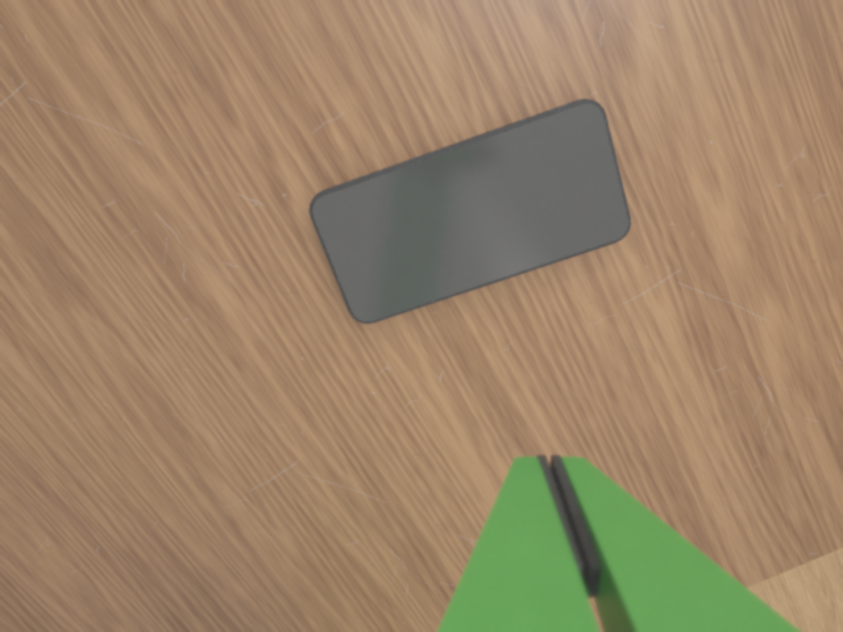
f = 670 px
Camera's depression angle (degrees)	70
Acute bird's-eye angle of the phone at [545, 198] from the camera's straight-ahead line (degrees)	73
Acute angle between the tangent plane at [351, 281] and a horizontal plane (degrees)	0
